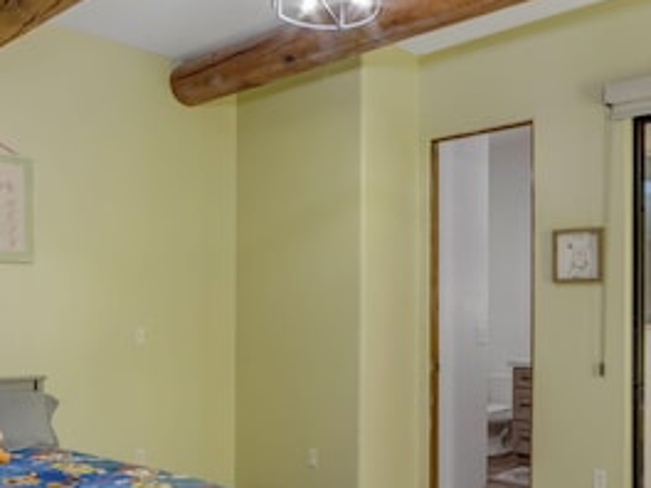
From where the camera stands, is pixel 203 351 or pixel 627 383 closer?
pixel 627 383

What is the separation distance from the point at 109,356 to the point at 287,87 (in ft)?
6.75

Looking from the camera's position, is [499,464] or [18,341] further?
[499,464]

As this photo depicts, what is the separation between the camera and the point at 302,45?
14.1ft

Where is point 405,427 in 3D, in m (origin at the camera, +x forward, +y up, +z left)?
(4.73, -1.18, -0.52)

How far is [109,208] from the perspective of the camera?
4836mm

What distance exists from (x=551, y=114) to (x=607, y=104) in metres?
0.36

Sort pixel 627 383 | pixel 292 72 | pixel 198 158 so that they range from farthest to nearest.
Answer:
pixel 198 158, pixel 292 72, pixel 627 383

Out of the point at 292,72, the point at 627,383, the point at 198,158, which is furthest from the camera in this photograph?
the point at 198,158

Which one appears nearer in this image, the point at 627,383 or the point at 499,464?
the point at 627,383

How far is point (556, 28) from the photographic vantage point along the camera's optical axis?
4305mm

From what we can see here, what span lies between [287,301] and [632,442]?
232 cm

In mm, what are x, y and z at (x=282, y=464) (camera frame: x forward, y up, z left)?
(4935, -1466, 281)

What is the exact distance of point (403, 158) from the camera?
4.92 meters

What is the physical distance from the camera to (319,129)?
4.93m

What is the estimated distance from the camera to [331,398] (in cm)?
466

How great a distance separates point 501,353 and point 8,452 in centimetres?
463

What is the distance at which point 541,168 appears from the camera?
4315 mm

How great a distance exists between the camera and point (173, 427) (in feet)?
16.3

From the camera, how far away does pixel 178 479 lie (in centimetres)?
316

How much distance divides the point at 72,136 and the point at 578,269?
9.87ft

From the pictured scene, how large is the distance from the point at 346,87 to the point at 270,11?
0.67m

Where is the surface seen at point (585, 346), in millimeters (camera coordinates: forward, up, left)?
(4015, -560, -1423)
